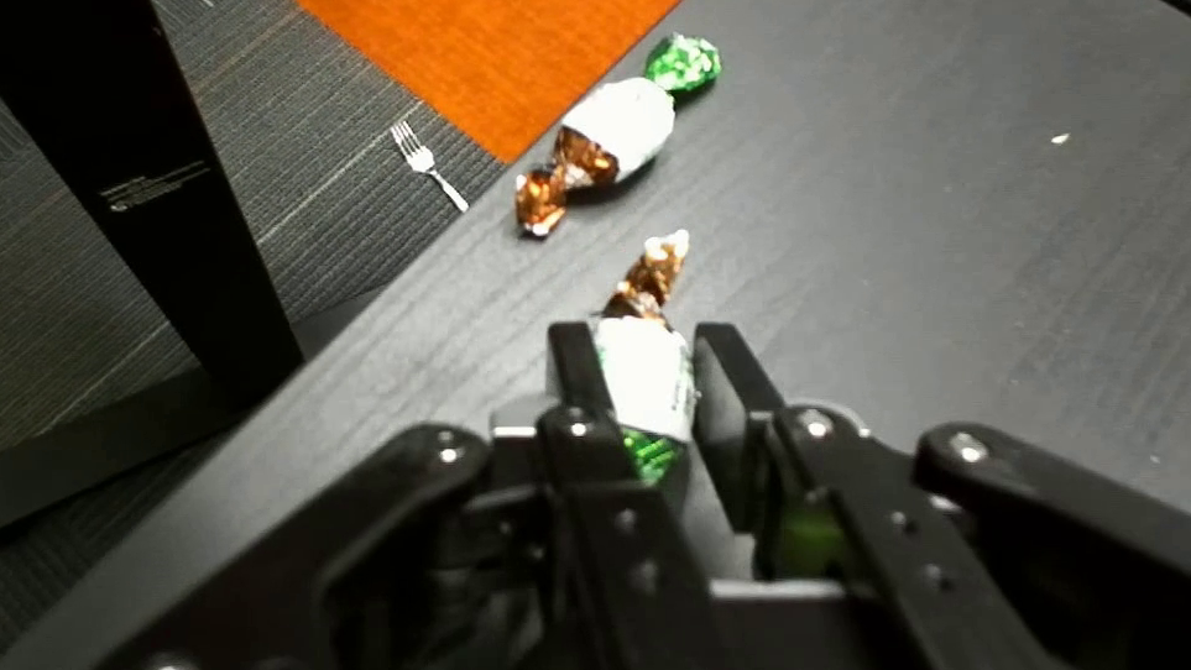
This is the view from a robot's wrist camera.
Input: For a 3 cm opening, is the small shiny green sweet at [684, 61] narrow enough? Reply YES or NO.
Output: YES
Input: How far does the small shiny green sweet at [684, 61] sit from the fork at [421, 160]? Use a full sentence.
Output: The small shiny green sweet at [684, 61] lies at a distance from the fork at [421, 160] of about 88.8 cm.
